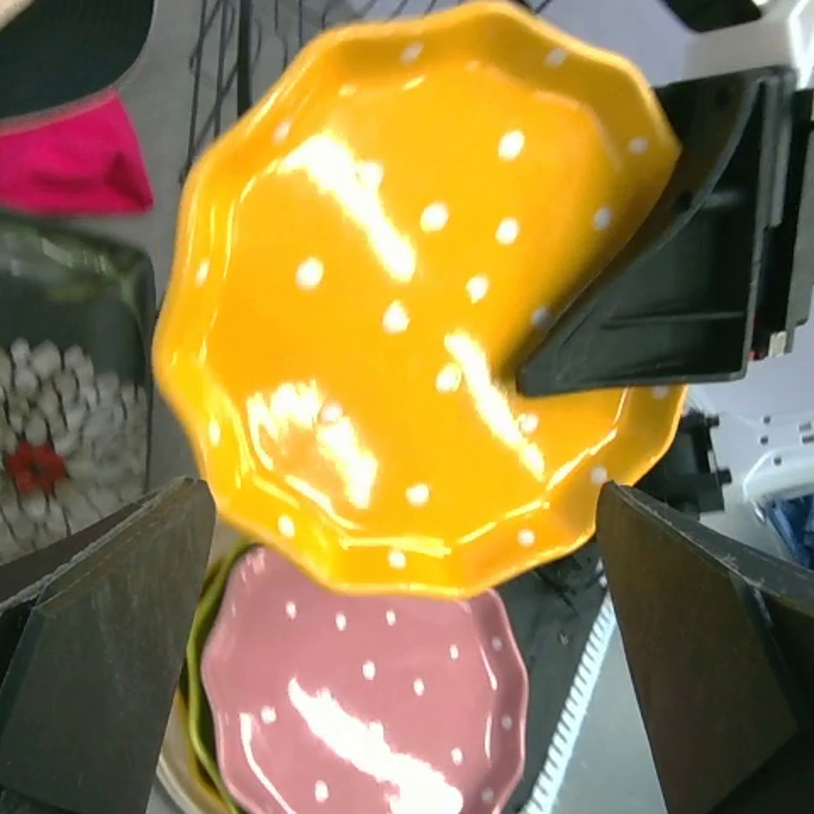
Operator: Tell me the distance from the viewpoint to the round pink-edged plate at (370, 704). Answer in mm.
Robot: 368 mm
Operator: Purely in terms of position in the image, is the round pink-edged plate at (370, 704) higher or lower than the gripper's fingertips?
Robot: lower
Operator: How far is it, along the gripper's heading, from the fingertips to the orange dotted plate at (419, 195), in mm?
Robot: 106 mm
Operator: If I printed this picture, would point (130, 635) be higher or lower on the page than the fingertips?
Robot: lower
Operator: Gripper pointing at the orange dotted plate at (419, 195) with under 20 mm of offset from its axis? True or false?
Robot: true
